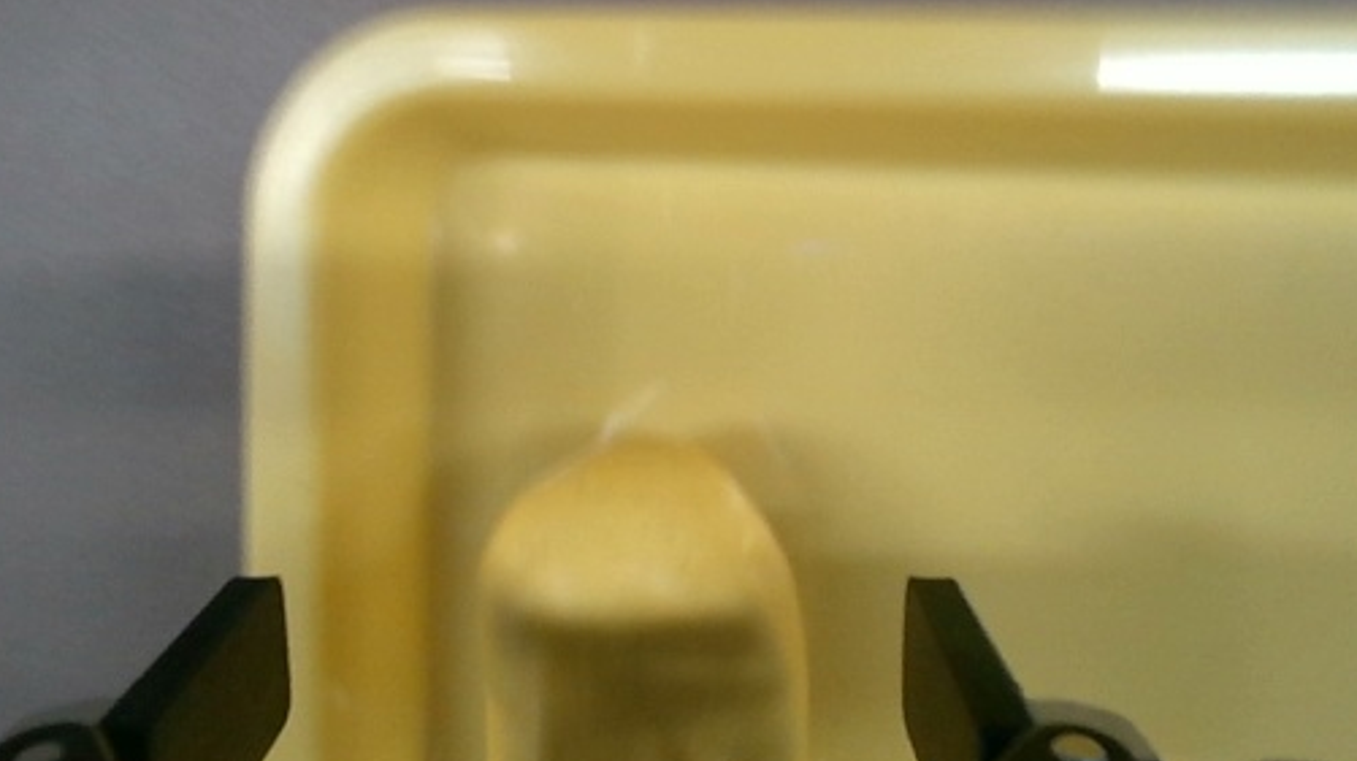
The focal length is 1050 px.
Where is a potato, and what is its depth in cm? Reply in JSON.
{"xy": [640, 659], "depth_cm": 18.7}
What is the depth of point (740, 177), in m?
0.210
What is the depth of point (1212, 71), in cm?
17.4
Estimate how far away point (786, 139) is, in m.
0.202
